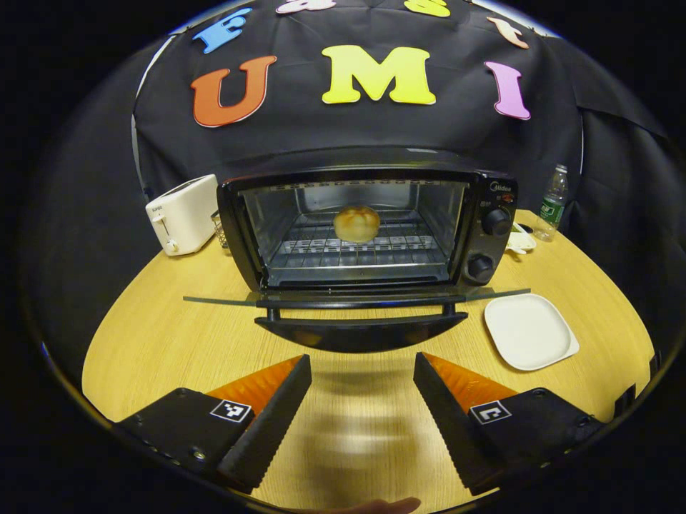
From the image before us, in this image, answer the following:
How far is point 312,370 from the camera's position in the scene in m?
0.21

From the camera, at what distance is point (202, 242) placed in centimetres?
44.3

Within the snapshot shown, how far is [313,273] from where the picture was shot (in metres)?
0.29

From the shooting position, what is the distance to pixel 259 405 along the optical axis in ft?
0.26

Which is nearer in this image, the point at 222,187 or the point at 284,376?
the point at 284,376

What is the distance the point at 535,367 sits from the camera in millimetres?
149

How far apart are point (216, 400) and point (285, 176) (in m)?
0.20

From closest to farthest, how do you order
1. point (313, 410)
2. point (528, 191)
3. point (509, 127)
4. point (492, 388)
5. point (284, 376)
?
point (492, 388) < point (284, 376) < point (313, 410) < point (509, 127) < point (528, 191)

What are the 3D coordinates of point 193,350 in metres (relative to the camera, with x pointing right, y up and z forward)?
(-0.201, -0.134, 0.227)

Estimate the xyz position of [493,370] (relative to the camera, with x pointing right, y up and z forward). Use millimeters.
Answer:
(153, -135, 171)

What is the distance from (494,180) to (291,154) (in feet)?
1.77

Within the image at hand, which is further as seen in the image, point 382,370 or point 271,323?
point 382,370

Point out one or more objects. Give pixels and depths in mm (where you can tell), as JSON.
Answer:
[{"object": "wire rack", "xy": [360, 249]}, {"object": "white plate", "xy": [529, 330], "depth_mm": 195}, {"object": "water bottle", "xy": [552, 202]}, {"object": "glass door", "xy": [356, 298]}, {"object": "white toaster", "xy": [183, 213], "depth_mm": 377}, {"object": "wooden table", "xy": [149, 343]}]

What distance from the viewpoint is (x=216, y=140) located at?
1.734ft

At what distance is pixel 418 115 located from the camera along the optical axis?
1.587ft

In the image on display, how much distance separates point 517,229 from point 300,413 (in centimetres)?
53.0

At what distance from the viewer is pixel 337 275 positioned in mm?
287

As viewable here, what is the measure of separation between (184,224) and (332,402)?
0.45 meters
